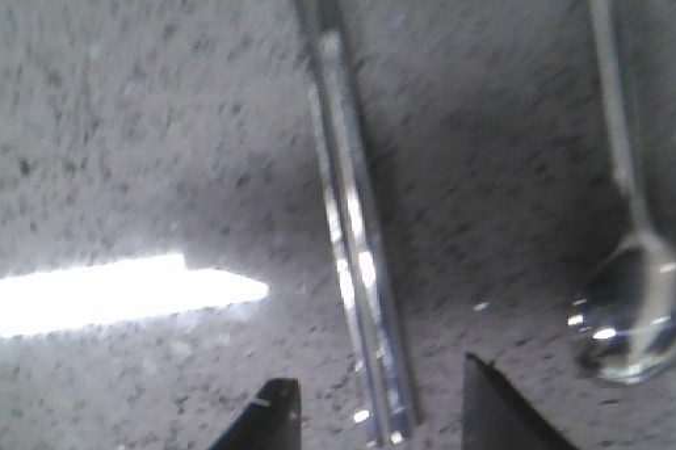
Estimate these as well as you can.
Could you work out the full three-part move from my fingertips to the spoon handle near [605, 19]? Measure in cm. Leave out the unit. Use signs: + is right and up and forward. 5.8, 6.7, 8.5
